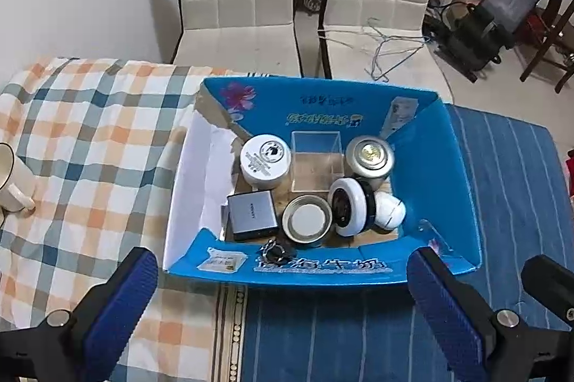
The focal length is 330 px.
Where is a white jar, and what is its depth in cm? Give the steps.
Pixel: (265, 157)
Opposite edges: (265, 134), (265, 189)
Apparent size = 189 − 134 = 55 px
Actual size ≈ 7.5 cm
Depth = focal length × actual size ÷ apparent size = 330 × 7.5 ÷ 55 = 45.0 cm
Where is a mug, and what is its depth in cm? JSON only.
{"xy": [2, 176], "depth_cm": 38.3}
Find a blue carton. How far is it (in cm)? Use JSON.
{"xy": [443, 168], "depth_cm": 38.1}
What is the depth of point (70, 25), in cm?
66.2
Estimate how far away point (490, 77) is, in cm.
164.5
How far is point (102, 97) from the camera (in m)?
0.517
